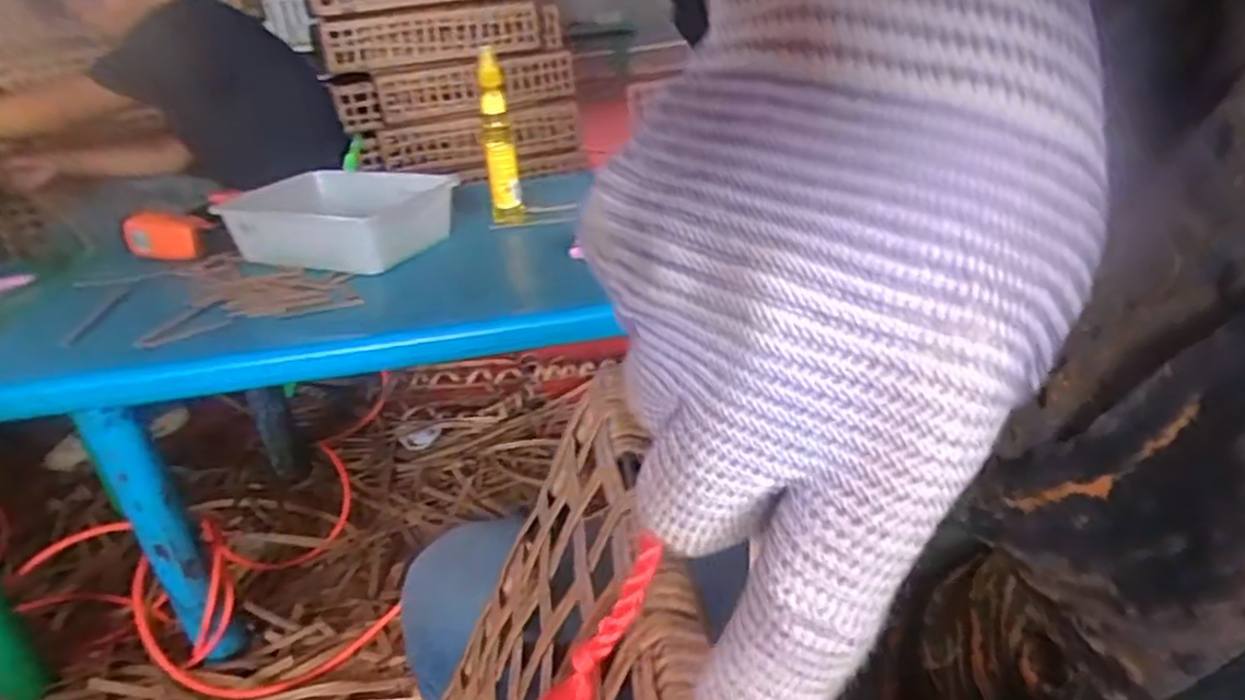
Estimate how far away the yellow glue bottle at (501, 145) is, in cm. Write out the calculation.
Opposite edges: (483, 46), (511, 224)
Actual size ~ 23.9 cm
Apparent size = sqrt((511 - 483)**2 + (224 - 46)**2) = 180 px
Focal length ~ 770 px
Depth = focal length * actual size / apparent size = 770 * 23.9 / 180 = 102.2 cm
